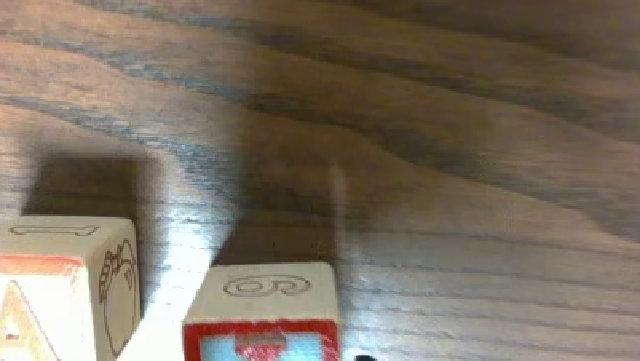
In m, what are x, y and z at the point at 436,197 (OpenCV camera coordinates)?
(0.026, 0.004, 0.120)

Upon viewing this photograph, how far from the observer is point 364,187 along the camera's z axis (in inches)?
4.70

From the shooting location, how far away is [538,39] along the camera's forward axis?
115 mm

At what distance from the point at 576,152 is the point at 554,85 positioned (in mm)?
15

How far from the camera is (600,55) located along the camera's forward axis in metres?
0.116

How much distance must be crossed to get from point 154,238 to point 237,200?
0.88 inches

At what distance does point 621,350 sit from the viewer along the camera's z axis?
0.128 meters

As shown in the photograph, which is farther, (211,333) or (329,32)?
(329,32)

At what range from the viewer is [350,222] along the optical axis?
0.395 feet

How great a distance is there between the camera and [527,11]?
0.114 meters

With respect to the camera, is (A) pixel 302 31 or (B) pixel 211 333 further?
(A) pixel 302 31

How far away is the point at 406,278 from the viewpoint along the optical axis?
0.404ft

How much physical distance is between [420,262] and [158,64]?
74mm

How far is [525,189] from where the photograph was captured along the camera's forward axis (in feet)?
0.396

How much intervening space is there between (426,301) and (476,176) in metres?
0.031

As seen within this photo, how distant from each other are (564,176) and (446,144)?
0.027 m

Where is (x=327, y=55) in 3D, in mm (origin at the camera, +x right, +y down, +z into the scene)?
(1, -27, 114)

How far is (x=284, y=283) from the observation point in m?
0.109

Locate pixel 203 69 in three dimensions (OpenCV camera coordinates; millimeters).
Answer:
(-26, -24, 113)

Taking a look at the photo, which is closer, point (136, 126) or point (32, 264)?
point (32, 264)

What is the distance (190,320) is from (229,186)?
0.119ft
